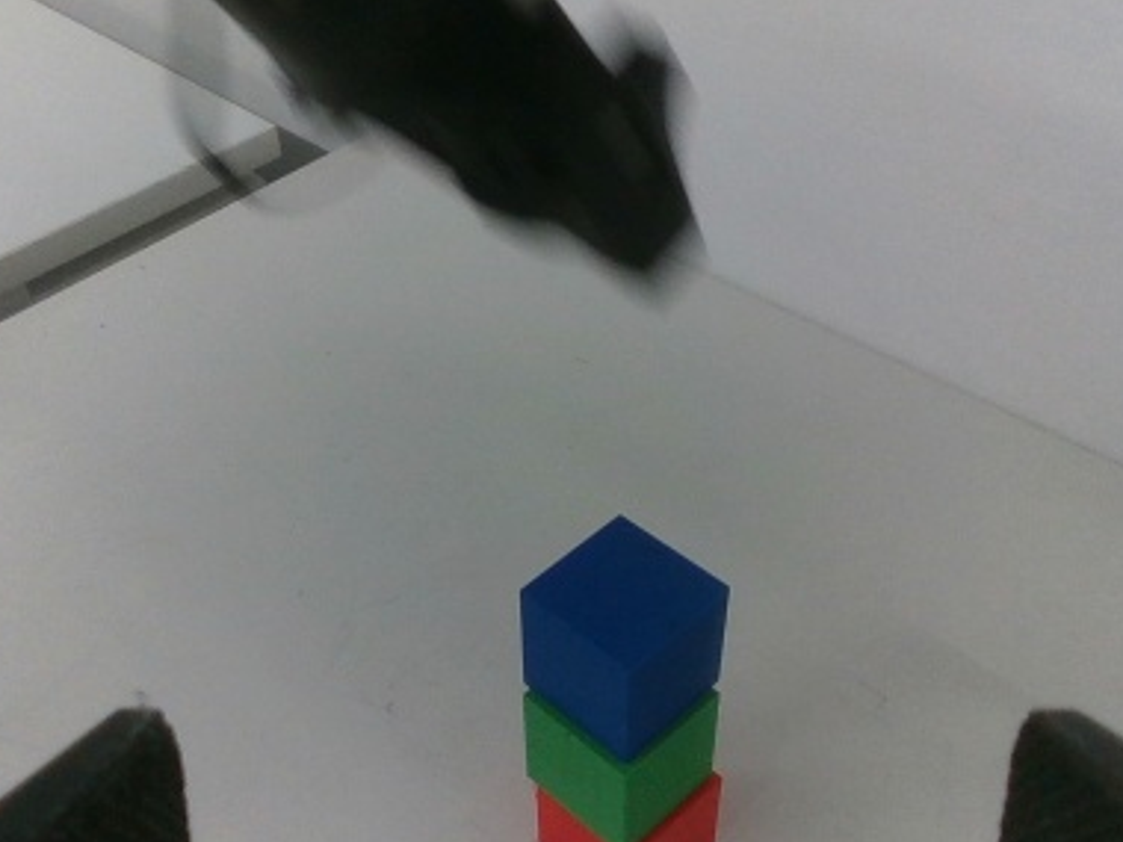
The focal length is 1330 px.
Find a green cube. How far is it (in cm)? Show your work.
Position in the image: (619, 793)
Edges: (530, 772), (710, 772)
Span in pixels = 710 - 530 = 180 px
True span ~ 6.5 cm
Depth = focal length * true span / span in pixels = 1330 * 6.5 / 180 = 48.0 cm
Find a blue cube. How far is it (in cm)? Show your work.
Position in the image: (625, 607)
Edges: (553, 701), (693, 561)
Span in pixels = sqrt((693 - 553)**2 + (701 - 561)**2) = 198 px
True span ~ 6.7 cm
Depth = focal length * true span / span in pixels = 1330 * 6.7 / 198 = 45.0 cm
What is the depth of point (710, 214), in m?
0.795
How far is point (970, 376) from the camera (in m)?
0.725
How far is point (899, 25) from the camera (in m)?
0.647
